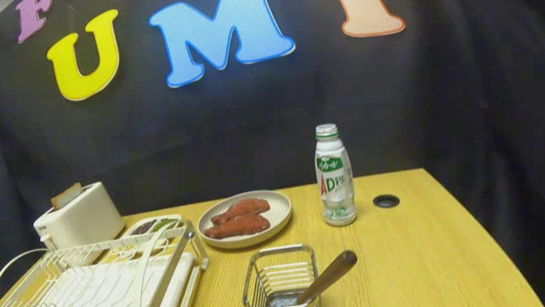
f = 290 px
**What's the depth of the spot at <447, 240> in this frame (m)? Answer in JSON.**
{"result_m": 0.386}

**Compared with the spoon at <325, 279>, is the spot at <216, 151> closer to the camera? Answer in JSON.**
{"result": false}

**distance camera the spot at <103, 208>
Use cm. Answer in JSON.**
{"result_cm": 66.1}

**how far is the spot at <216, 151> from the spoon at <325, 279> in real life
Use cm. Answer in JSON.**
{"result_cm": 62.1}

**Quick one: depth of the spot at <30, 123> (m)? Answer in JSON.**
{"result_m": 0.789}

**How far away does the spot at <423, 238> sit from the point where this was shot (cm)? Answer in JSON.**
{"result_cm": 40.8}

